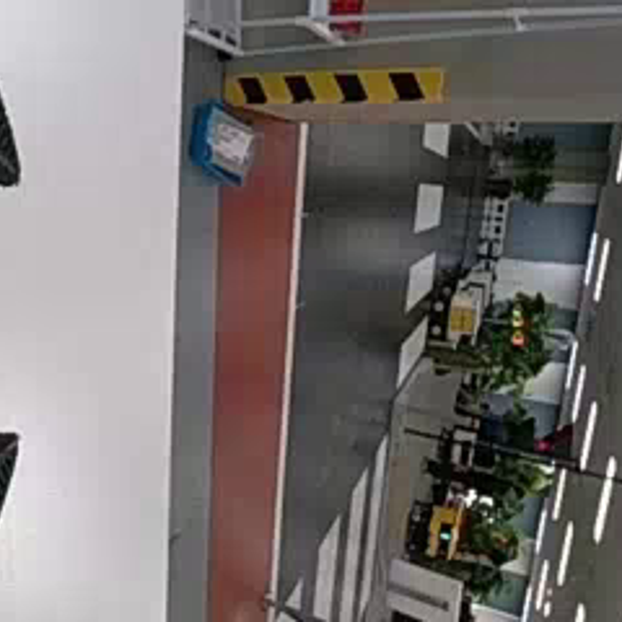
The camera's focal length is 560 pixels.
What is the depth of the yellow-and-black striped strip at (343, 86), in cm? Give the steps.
True size ≈ 78.7 cm
Opposite edges: (226, 88), (444, 85)
Size in the image = sqrt((444 - 226)^2 + (88 - 85)^2) = 218 px
Depth = focal length * true size / size in the image = 560 * 78.7 / 218 = 202.2 cm
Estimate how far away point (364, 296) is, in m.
4.61
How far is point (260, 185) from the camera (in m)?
2.59
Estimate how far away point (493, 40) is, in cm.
170.0
